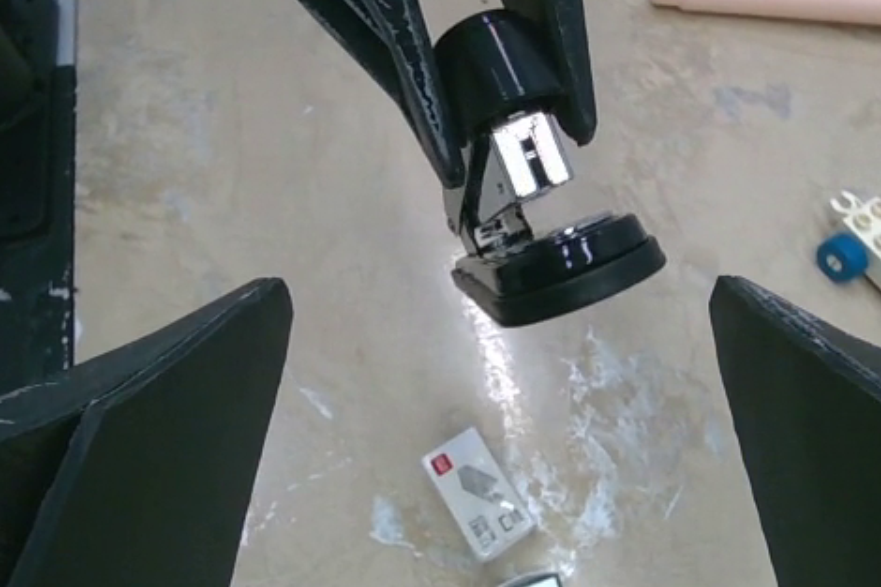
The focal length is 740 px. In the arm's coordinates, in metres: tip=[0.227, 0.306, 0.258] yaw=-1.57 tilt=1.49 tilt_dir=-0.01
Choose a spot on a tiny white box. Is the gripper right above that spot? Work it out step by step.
Tiny white box: at (488, 511)
Spot straight below the gripper: (495, 320)
Offset right in the image ≈ 0.008 m
Offset up in the image ≈ 0.007 m, after correcting for the viewing angle (in raw pixels, the point is below the landing spot)
Image right, in the arm's axes = (cos(yaw), sin(yaw)) = (cos(-1.57), sin(-1.57)) = (0.001, -1.000)
Image up, in the arm's axes = (-sin(yaw), cos(yaw)) = (1.000, 0.001)
Move = offset right × image right + offset up × image up = 0.008 × (0.001, -1.000) + 0.007 × (1.000, 0.001) = (0.007, -0.008) m
Target = tip + move = (0.227, 0.306) + (0.007, -0.008) = (0.234, 0.298) m
Length of the move = √(0.007² + (-0.008)²) = 0.011 m
Lined up (within 0.02 m)? 0.011 < 0.02, so yes
